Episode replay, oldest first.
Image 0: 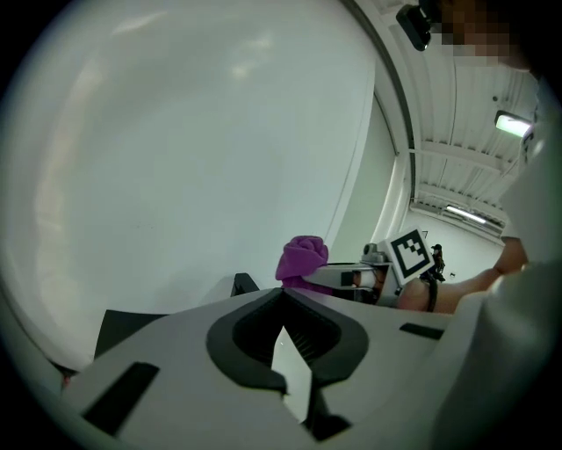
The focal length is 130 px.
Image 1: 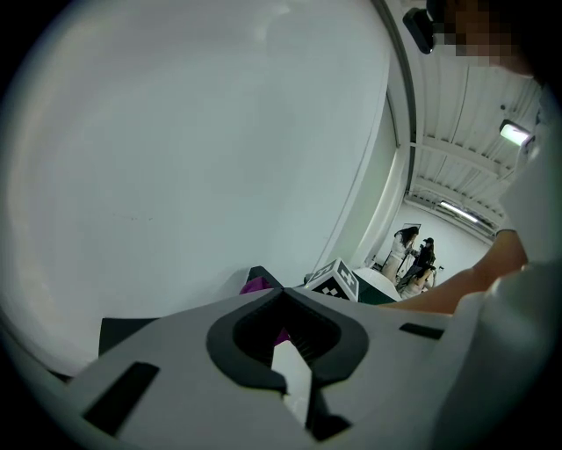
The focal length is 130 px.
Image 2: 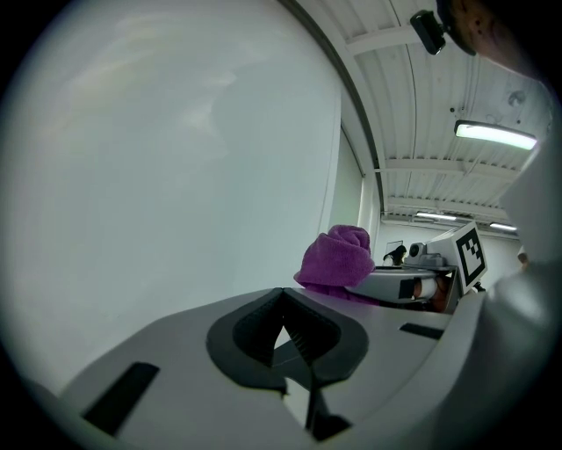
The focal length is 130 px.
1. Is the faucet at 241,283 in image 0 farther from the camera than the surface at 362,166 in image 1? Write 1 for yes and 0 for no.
0
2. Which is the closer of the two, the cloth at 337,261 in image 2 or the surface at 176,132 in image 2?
cloth at 337,261 in image 2
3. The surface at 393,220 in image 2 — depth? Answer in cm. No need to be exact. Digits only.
375
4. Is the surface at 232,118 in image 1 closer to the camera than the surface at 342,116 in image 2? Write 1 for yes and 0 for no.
1
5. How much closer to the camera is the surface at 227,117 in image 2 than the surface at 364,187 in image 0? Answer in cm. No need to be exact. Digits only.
87
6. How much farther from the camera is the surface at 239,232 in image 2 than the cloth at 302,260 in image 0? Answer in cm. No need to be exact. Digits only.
14
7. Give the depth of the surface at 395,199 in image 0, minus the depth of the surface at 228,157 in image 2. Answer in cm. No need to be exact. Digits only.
137
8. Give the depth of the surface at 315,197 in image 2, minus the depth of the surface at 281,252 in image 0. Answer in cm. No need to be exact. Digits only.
8
